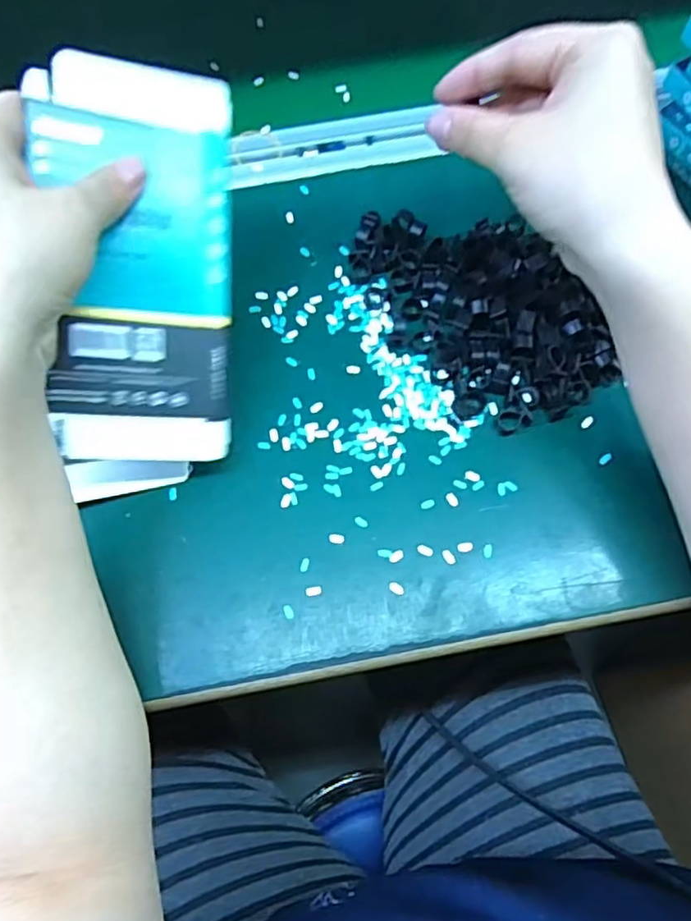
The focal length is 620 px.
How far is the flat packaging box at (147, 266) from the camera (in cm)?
29.0
